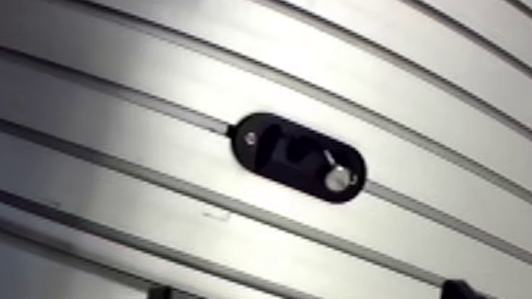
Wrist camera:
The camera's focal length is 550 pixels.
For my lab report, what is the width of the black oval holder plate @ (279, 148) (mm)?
~43 millimetres
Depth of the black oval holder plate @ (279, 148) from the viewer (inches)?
~14.5 inches
